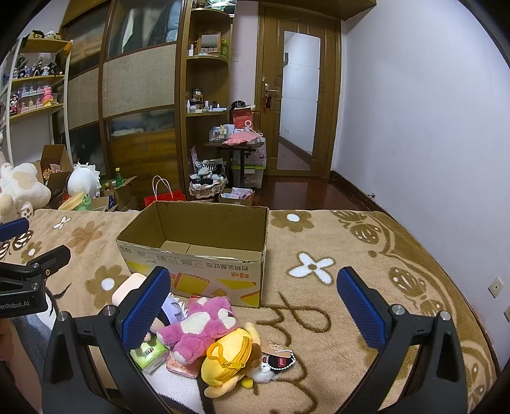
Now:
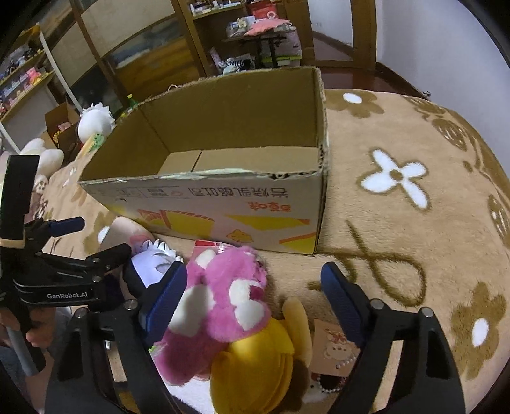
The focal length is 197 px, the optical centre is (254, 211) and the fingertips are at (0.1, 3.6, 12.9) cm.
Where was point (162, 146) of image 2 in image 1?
[162, 235]
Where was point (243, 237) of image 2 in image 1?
[221, 293]
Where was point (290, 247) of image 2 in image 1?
[246, 302]
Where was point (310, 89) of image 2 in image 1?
[263, 221]
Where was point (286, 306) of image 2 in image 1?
[245, 325]
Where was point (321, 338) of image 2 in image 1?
[265, 342]
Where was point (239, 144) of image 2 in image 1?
[216, 244]
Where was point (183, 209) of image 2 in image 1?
[184, 272]
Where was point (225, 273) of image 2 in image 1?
[215, 306]
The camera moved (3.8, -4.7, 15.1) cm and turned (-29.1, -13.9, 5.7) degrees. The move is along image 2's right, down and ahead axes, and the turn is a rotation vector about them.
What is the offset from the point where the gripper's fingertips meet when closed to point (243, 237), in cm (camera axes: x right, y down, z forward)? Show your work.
Match in image 1: (221, 293)
Lens distortion: too large to triangulate
Depth by eye: about 15.7 cm
Right of the camera = (x - centre x) * depth / focal length = (243 - 254) * 15.7 / 197 = -0.9 cm
Down from the camera = (y - centre y) * depth / focal length = (237 - 211) * 15.7 / 197 = 2.1 cm
From the fingertips = (right, down, depth) - fingertips = (-0.9, 2.1, 15.7) - (0.1, 3.6, 12.9) = (-1.0, -1.5, 2.8) cm
If I closed now, would that point be between the fingertips? no
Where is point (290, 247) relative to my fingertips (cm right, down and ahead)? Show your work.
Match in image 1: (246, 302)
Lens distortion: too large to triangulate
Depth by eye: about 15.9 cm
Right of the camera = (x - centre x) * depth / focal length = (290 - 254) * 15.9 / 197 = 2.9 cm
Down from the camera = (y - centre y) * depth / focal length = (247 - 211) * 15.9 / 197 = 2.9 cm
From the fingertips = (right, down, depth) - fingertips = (2.9, 2.9, 15.9) - (0.1, 3.6, 12.9) = (2.8, -0.7, 3.0) cm
If I closed now, would that point be between the fingertips? no
